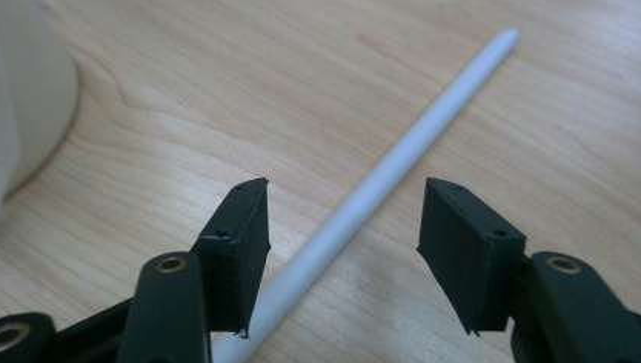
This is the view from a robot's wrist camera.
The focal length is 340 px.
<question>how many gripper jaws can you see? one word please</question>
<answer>two</answer>
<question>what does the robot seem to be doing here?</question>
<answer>reaching to grab a stick</answer>
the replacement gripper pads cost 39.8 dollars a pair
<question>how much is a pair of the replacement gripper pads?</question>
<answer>a pair costs 39.8 dollars.</answer>
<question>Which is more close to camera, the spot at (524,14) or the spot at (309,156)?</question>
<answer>The spot at (309,156) is closer.</answer>
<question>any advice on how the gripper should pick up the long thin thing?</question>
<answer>line the jaws up across its narrow width and close them gently so it doesn't roll away.</answer>
